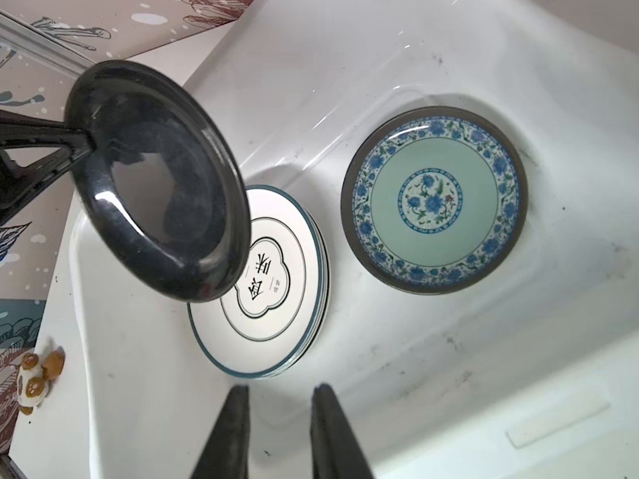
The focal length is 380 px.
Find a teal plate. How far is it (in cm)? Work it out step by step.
Location: (433, 193)
Edge pixels: (434, 106), (434, 293)
Size in pixels = 293 - 106 = 187 px
Physical size: about 14.9 cm
Distance from the camera = focal length * physical size / size in pixels = 380 * 14.9 / 187 = 30.3 cm
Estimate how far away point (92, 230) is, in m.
0.406
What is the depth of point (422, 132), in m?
0.346
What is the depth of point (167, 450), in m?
0.335
